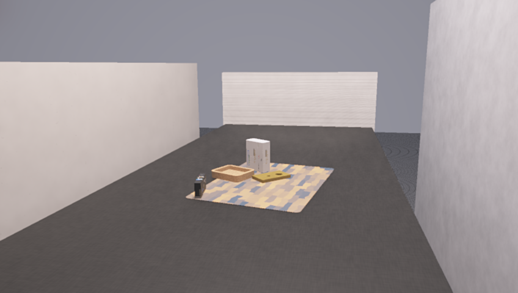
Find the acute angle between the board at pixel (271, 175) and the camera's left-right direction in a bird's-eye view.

33°

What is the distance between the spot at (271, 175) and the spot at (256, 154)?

8.6cm

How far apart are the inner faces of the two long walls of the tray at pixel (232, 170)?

6.1cm

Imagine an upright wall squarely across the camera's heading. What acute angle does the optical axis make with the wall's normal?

12°

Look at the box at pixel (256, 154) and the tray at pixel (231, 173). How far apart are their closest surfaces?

3.3cm

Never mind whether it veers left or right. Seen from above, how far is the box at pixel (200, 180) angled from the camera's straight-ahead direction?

1°

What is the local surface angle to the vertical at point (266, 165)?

0°

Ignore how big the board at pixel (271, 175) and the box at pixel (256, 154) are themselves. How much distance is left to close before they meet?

2.7cm

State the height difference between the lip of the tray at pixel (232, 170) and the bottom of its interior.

1.0cm

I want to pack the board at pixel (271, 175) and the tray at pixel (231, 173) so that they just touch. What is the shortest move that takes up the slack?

0.6cm

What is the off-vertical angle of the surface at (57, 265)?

90°

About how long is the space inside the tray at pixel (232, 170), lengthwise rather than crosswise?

7.5cm

